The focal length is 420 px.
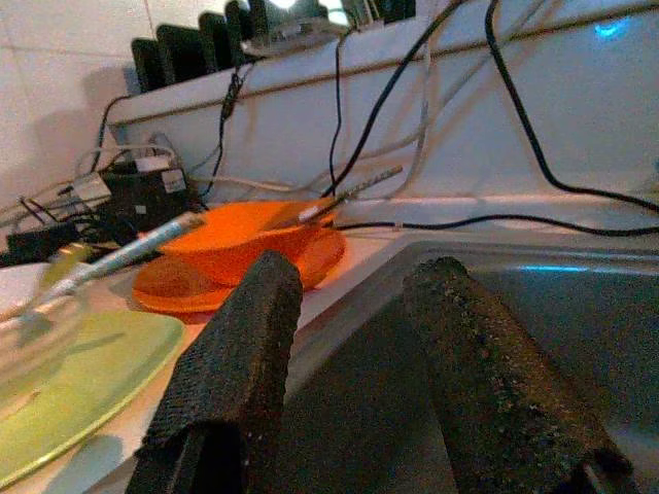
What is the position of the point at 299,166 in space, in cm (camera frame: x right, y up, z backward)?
(-4.3, 10.4, -57.7)

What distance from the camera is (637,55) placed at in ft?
1.151

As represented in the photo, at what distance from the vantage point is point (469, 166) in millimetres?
460

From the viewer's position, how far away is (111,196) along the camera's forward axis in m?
0.644

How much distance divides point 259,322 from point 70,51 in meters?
0.858

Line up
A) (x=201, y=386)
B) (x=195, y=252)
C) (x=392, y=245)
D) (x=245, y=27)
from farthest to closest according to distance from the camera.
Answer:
(x=245, y=27) → (x=392, y=245) → (x=195, y=252) → (x=201, y=386)

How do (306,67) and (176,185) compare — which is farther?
(176,185)

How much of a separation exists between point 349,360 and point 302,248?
130 mm

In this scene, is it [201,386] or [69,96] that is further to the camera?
[69,96]

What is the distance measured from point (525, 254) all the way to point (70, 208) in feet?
2.114

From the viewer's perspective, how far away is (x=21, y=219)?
0.678 meters

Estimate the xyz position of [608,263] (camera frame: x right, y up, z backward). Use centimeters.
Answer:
(23.6, -1.9, -35.1)

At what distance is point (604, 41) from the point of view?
1.179ft

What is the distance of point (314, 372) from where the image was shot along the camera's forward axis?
0.905ft

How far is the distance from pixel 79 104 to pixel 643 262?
84.9 centimetres

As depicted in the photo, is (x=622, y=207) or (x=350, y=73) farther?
(x=350, y=73)

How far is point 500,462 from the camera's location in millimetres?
61

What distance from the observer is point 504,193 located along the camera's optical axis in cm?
45.2

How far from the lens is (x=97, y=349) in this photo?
0.985 feet

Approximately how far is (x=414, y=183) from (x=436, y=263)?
0.422 meters

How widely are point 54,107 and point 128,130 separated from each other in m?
0.119

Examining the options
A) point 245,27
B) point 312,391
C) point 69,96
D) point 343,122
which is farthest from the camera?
point 69,96

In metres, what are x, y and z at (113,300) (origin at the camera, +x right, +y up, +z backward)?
(-0.222, -0.060, -0.424)
